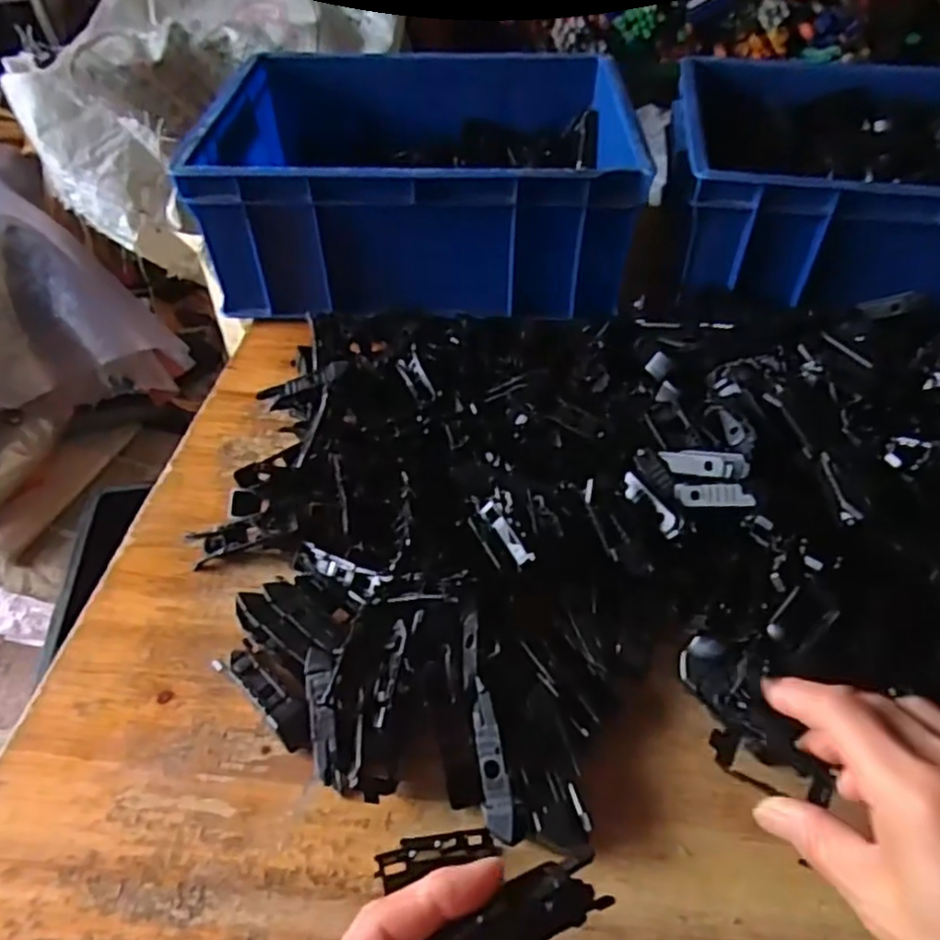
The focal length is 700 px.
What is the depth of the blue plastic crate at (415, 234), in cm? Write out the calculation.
Edge pixels: (171, 172), (655, 172)
Actual size ≈ 42.1 cm
Apparent size = 655 - 171 = 484 px
Distance = focal length · actual size / apparent size = 700 · 42.1 / 484 = 60.9 cm
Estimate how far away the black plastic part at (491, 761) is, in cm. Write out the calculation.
Edge pixels: (480, 679), (498, 840)
Actual size ≈ 7.1 cm
Apparent size = √((498 - 480)² + (840 - 679)²) = 162 px
Distance = focal length · actual size / apparent size = 700 · 7.1 / 162 = 30.7 cm
